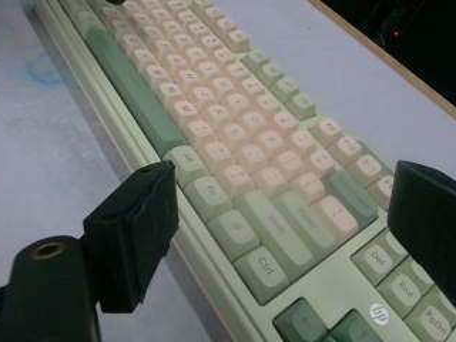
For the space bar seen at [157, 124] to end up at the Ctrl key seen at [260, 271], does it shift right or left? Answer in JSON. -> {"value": "right"}
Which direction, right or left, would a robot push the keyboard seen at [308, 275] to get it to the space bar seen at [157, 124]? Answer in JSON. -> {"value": "left"}
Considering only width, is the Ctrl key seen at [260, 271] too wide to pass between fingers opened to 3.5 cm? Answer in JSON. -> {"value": false}
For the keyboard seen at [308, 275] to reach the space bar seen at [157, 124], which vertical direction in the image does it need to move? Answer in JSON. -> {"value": "up"}
